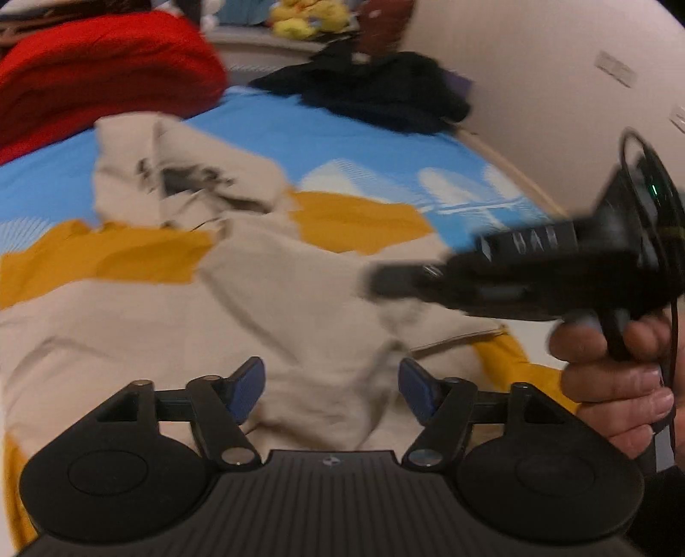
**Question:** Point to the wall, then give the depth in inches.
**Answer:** column 534, row 64, 35.3 inches

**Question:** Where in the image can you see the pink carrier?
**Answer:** This image doesn't seem to have a pink carrier in it.

